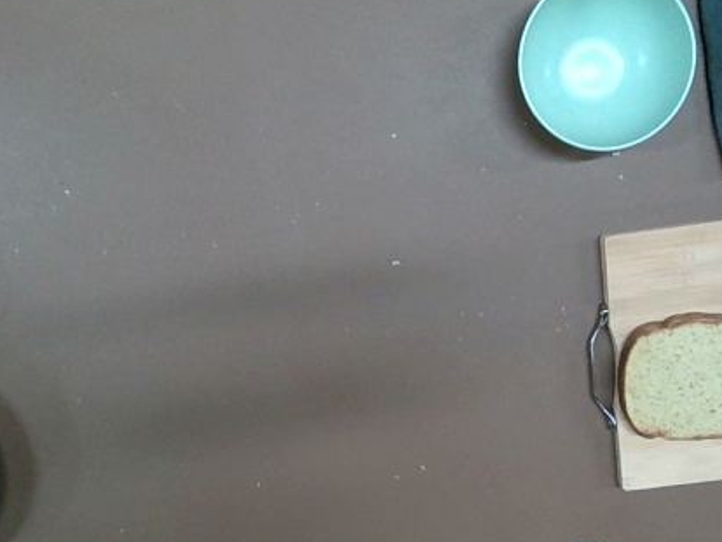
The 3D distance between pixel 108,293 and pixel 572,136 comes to 422 millimetres.
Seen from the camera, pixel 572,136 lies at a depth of 531 millimetres.
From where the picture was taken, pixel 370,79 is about 569 millimetres away.
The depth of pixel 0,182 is 615 millimetres.
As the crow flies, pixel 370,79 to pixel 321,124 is 55 millimetres.
